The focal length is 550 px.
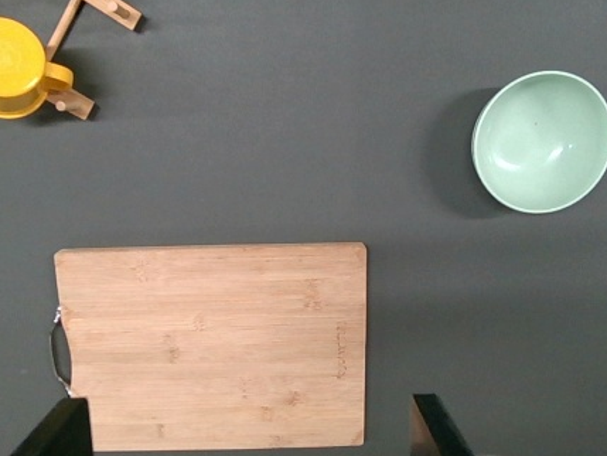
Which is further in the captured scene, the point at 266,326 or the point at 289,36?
the point at 266,326

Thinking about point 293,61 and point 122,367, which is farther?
point 122,367

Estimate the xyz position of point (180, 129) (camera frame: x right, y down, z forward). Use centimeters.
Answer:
(-12.8, -10.2, 56.4)

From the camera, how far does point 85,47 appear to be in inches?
21.36

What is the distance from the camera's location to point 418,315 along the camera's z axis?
2.024 ft

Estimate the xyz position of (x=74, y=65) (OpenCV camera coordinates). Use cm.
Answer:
(-23.3, -16.4, 54.6)

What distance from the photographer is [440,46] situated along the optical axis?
0.557m

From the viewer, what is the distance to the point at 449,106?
0.570m

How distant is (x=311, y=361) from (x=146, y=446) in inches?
8.58

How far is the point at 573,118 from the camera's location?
549 mm

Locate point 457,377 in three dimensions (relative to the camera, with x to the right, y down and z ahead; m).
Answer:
(0.177, 0.171, 0.635)

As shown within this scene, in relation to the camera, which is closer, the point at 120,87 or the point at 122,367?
the point at 120,87

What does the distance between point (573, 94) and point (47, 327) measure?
1.976 feet

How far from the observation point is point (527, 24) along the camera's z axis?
21.90 inches

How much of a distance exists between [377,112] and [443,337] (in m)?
0.262

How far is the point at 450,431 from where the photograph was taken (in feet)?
0.419

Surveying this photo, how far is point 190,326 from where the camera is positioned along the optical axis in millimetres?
597

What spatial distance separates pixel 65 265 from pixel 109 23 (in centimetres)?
25.5

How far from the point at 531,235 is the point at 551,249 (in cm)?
2.8

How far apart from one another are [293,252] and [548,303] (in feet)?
0.961

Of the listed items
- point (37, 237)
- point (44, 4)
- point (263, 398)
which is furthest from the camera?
point (263, 398)

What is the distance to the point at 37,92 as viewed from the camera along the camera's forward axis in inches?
18.90

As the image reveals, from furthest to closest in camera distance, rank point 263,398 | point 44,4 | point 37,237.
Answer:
1. point 263,398
2. point 37,237
3. point 44,4
